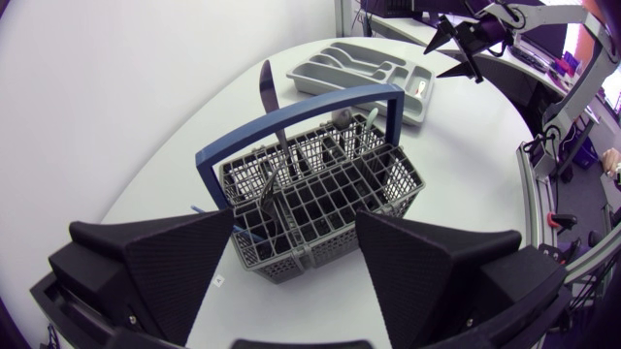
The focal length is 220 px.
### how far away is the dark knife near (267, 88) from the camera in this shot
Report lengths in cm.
About 22.5 centimetres

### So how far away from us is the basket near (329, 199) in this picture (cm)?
About 23.4 centimetres

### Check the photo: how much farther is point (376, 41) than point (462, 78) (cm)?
About 22.2 centimetres

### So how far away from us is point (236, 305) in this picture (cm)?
About 25.8 centimetres

